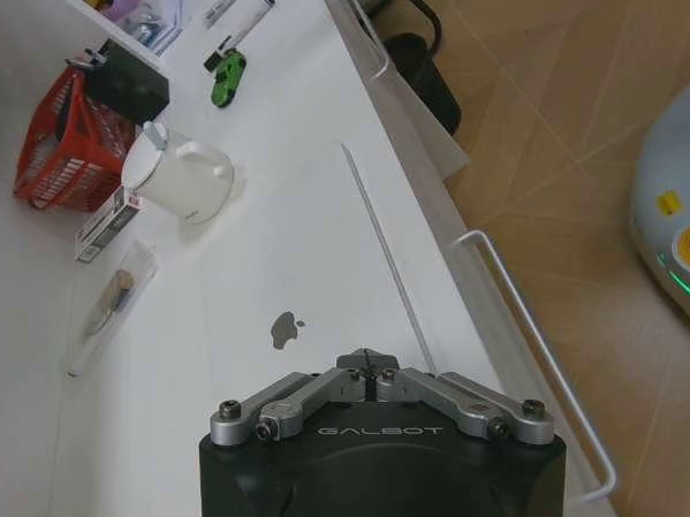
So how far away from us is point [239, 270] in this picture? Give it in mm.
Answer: roughly 468 millimeters
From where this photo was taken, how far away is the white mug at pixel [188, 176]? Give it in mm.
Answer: roughly 500 millimeters
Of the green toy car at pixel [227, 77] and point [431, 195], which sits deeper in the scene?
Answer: the green toy car at pixel [227, 77]
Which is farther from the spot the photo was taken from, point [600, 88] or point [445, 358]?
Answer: point [600, 88]
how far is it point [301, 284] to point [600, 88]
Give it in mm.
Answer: roughly 1134 millimeters
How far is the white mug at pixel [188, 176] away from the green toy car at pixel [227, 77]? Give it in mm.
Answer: roughly 193 millimeters
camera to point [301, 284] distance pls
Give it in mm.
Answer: roughly 406 millimeters
